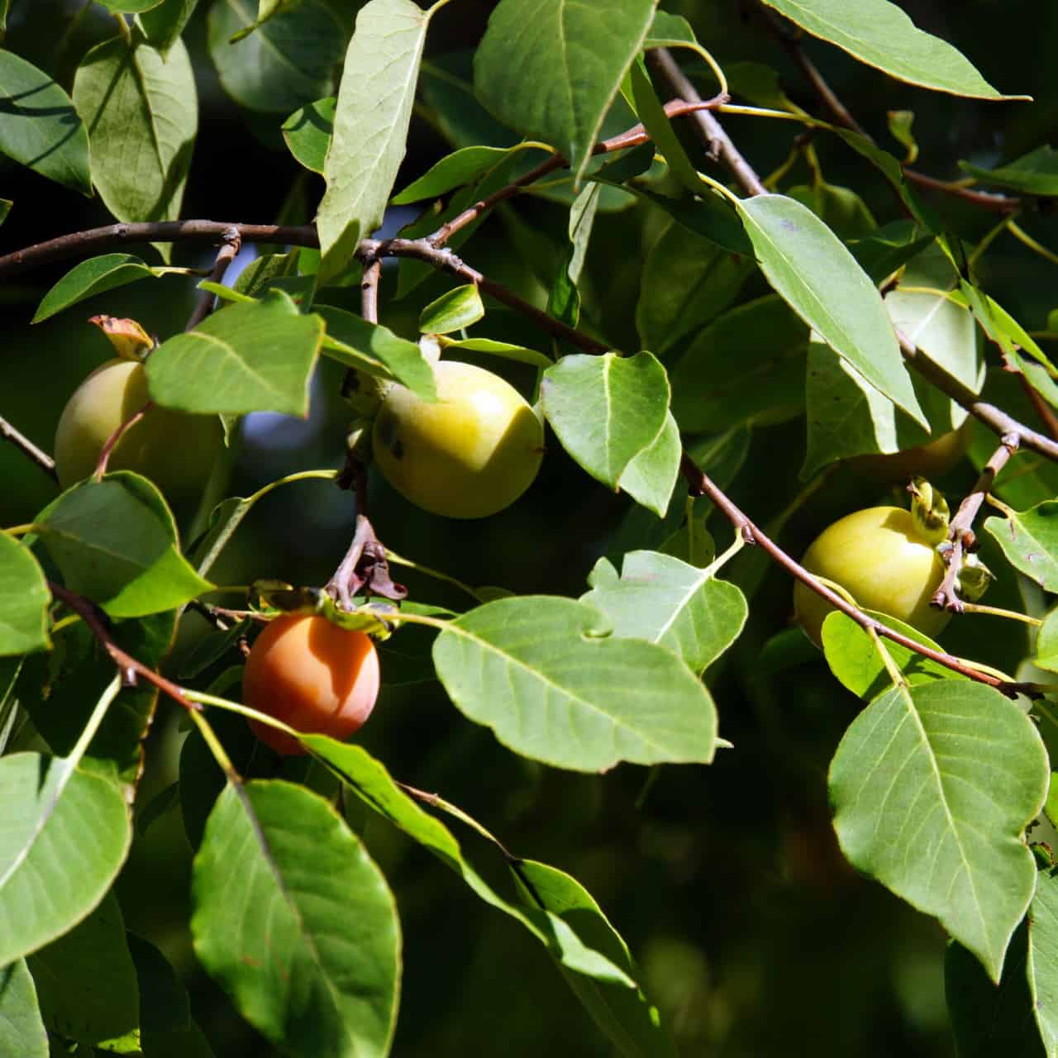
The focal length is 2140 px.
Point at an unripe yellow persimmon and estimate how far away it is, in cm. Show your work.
Pixel: (459, 443)
Edges: (375, 440), (543, 446)
Apparent size = sqrt((543 - 375)^2 + (446 - 440)^2) = 168 px
Real size ≈ 3.9 cm
Distance from the camera = focal length * real size / apparent size = 2140 * 3.9 / 168 = 49.7 cm
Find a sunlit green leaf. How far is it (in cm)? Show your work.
Pixel: (945, 804)
Edges: (907, 687), (995, 979)
Apparent size = sqrt((995 - 907)^2 + (979 - 687)^2) = 305 px
Real size ≈ 6.5 cm
Distance from the camera = focal length * real size / apparent size = 2140 * 6.5 / 305 = 45.6 cm
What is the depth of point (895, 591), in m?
0.527
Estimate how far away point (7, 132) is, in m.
0.563
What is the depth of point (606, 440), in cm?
46.6
